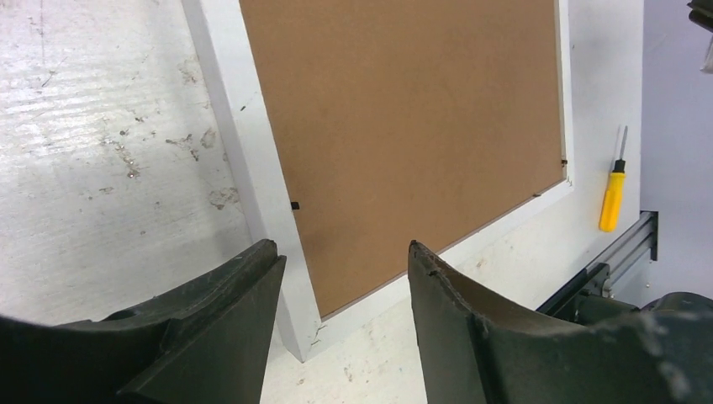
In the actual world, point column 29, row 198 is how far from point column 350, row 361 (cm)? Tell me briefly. distance from point column 29, row 198 to point column 350, row 361 is roughly 20.7 cm
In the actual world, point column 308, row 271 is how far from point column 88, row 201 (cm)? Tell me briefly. distance from point column 308, row 271 to point column 88, row 201 is roughly 11.1 cm
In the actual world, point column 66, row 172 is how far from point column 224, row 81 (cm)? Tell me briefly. distance from point column 66, row 172 to point column 224, row 81 is roughly 7.8 cm
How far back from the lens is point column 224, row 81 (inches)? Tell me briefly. Looking through the camera, point column 224, row 81 is about 6.6 in away.
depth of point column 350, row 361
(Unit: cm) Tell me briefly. The camera is separated from point column 350, row 361 by 26.1 cm.
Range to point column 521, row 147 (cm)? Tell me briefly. Point column 521, row 147 is at a depth of 32.6 cm.
